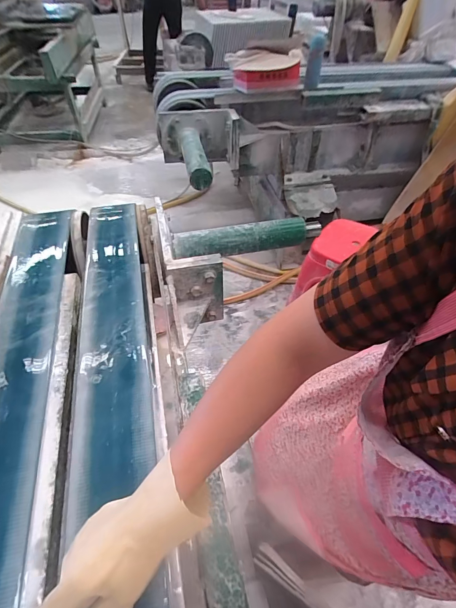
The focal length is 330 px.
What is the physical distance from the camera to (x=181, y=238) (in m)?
0.978

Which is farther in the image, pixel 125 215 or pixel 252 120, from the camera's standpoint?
pixel 252 120

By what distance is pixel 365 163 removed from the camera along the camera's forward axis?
72.69 inches

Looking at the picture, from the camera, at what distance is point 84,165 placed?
8.461 ft

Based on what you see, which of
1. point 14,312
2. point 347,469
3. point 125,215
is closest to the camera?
point 347,469

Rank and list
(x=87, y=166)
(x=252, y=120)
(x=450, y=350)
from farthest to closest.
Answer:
(x=87, y=166) > (x=252, y=120) > (x=450, y=350)

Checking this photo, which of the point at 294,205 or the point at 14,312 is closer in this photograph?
the point at 14,312

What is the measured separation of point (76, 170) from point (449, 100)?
2.380m

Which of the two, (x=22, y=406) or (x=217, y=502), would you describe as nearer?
(x=217, y=502)

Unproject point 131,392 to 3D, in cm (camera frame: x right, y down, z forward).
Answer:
(-15.2, 14.1, 52.6)

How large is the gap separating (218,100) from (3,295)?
4.384 feet

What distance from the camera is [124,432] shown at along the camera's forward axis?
476 mm

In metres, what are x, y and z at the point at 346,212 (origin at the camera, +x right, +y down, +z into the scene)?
(0.751, -0.577, 2.133)

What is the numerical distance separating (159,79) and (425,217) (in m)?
1.876

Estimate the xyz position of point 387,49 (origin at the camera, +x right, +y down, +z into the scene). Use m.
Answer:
(1.050, -1.673, 2.239)

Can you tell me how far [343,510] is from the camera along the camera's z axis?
0.491 metres

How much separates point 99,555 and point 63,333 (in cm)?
42.3

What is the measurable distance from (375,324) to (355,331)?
16 mm

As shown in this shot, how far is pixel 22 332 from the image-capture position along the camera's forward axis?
59.1 centimetres

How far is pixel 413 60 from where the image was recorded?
6.627 ft

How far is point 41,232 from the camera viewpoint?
0.972 m

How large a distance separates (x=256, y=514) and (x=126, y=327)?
0.486m

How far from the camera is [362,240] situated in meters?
1.317
